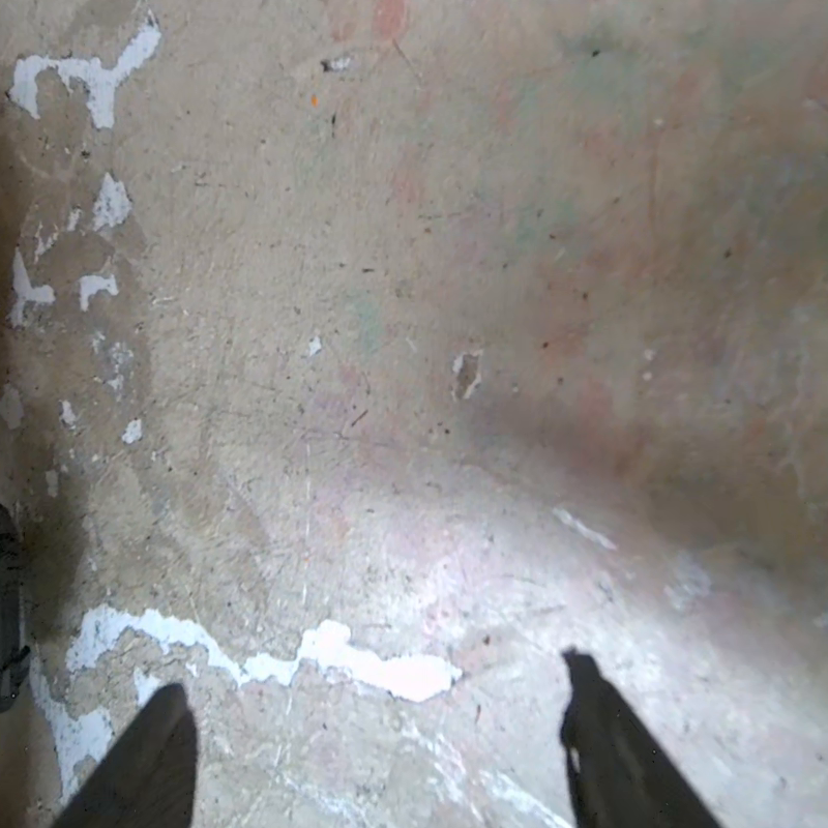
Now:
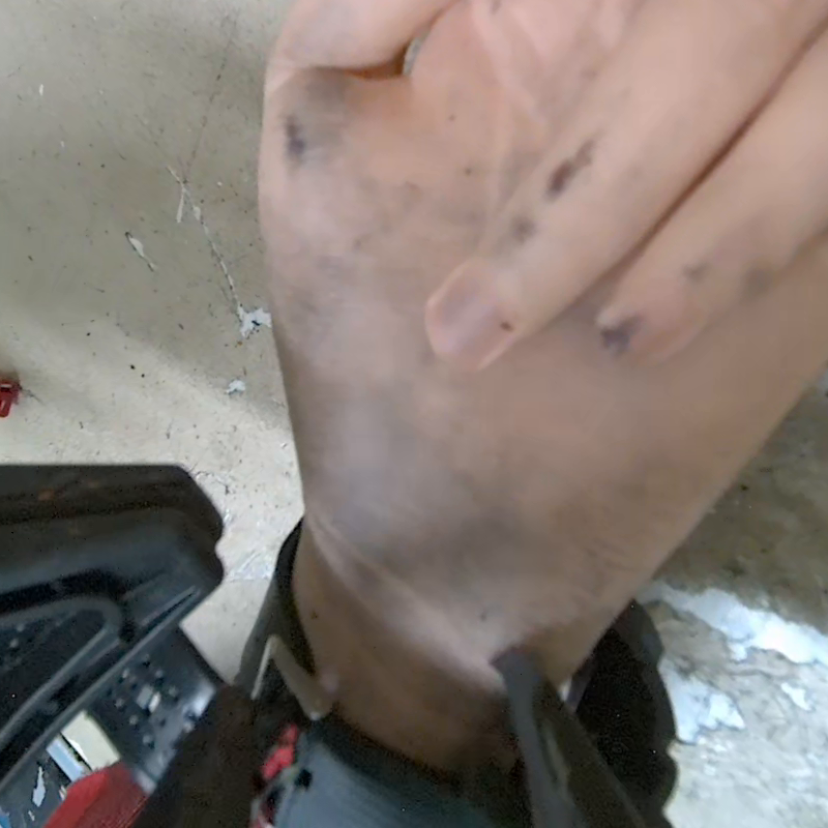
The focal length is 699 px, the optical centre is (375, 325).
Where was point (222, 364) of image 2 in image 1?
out of view
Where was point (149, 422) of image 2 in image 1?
out of view
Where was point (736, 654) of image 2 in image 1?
[164, 651]
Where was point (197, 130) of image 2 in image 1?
out of view
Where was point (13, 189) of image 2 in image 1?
out of view
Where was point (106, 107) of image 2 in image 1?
out of view
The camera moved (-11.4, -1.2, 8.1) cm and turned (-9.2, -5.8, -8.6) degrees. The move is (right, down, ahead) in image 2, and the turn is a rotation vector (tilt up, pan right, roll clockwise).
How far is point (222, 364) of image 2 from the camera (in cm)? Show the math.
Same point in image 1: out of view, so can't triangulate
Depth ≈ 20.0 cm
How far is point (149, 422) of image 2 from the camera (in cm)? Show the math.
Same point in image 1: out of view, so can't triangulate
Depth ≈ 22.3 cm
